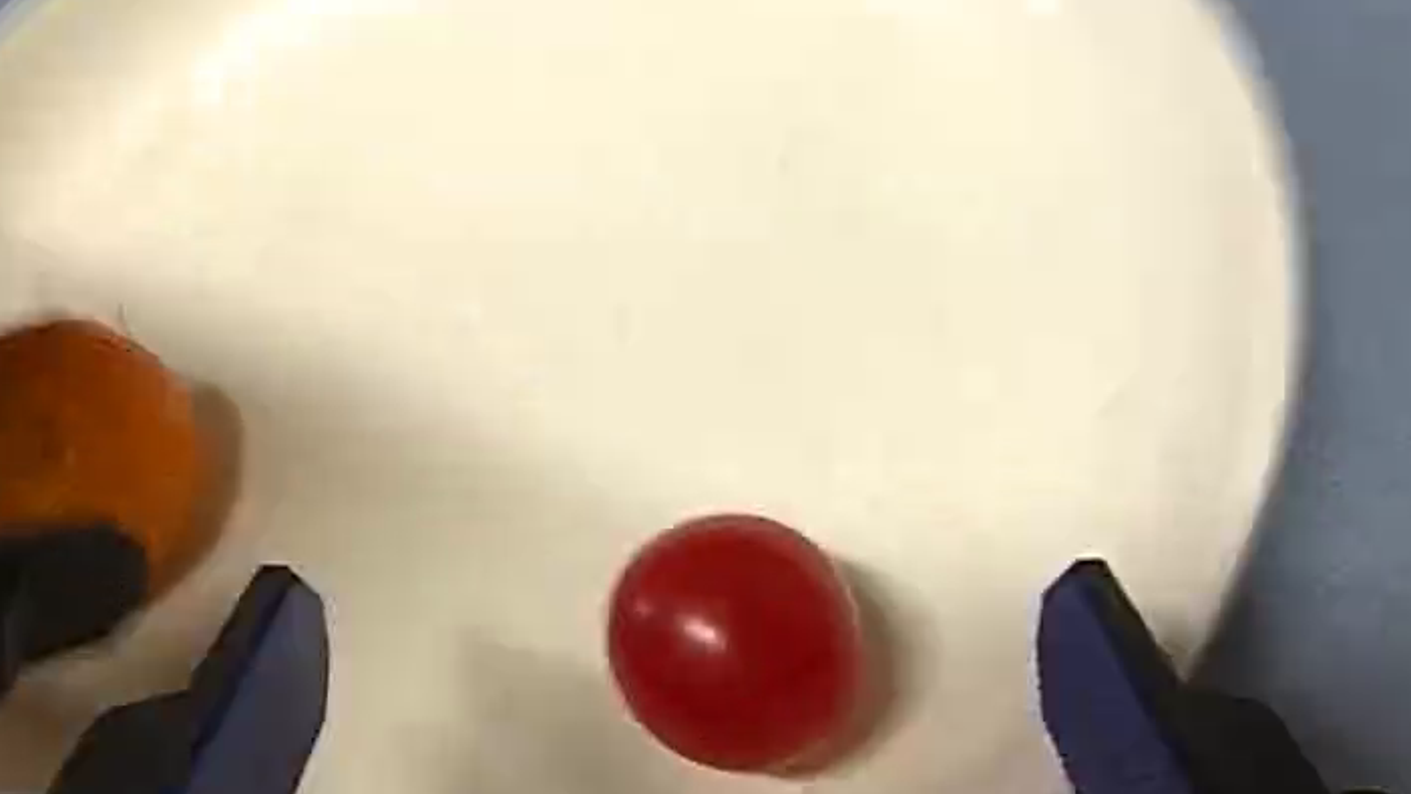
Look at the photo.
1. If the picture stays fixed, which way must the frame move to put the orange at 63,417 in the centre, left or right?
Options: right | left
left
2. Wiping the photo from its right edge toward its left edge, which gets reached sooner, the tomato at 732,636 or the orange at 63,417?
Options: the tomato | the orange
the tomato
